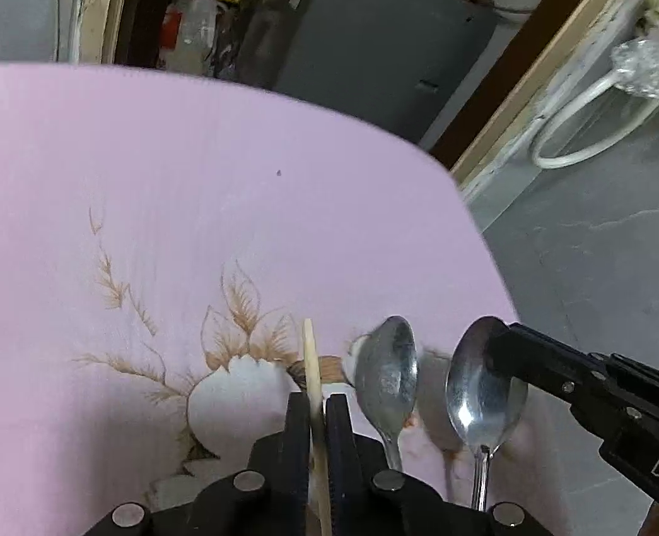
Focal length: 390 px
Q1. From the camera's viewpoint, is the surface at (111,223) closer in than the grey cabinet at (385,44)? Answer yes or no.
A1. yes

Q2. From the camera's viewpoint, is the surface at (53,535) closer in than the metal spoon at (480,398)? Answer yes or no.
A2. yes

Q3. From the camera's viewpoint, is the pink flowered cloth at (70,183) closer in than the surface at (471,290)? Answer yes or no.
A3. yes

